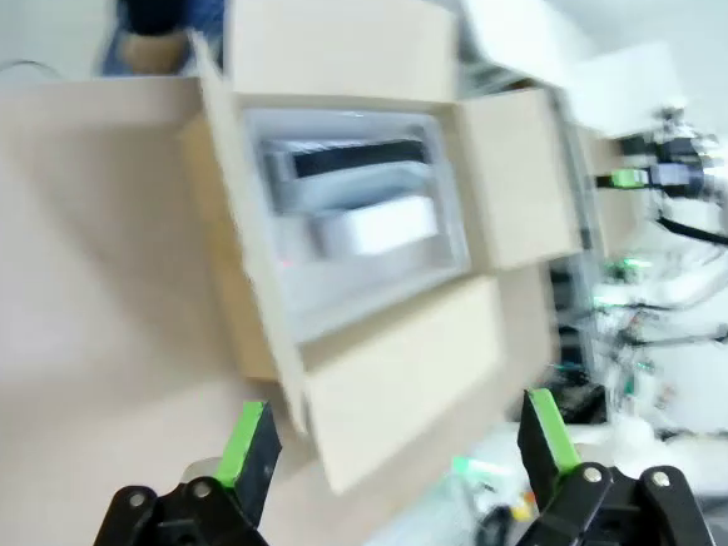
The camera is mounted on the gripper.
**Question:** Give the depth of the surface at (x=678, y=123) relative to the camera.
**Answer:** 50.9 cm

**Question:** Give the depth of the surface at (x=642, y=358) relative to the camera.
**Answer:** 219.1 cm

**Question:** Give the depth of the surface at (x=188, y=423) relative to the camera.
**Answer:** 38.7 cm

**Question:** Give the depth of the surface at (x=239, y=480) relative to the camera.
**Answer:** 9.9 cm

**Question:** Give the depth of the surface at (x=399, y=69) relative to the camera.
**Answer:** 48.6 cm

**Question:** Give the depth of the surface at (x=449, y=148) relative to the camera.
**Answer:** 60.8 cm

